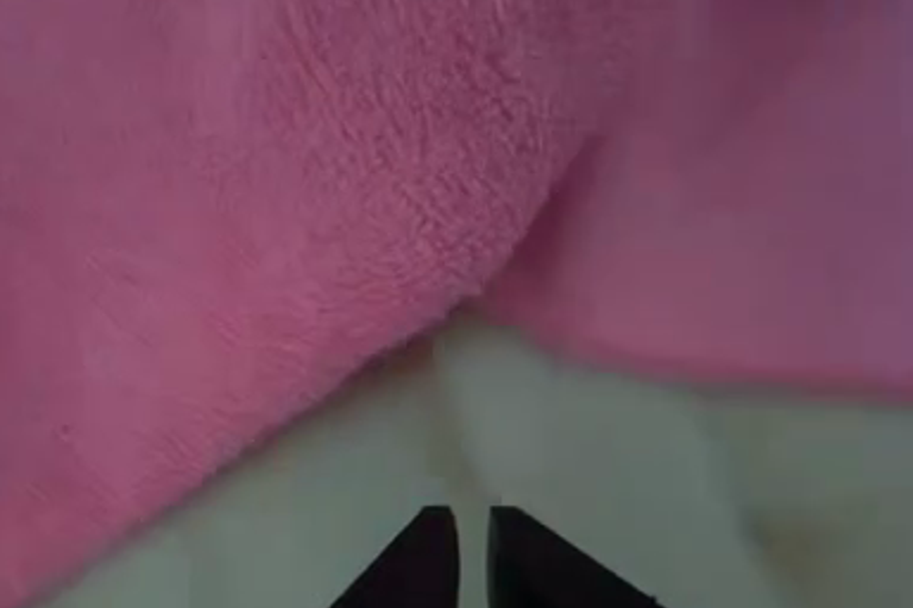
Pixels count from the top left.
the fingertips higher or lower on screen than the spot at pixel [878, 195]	lower
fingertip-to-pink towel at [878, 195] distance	111 millimeters
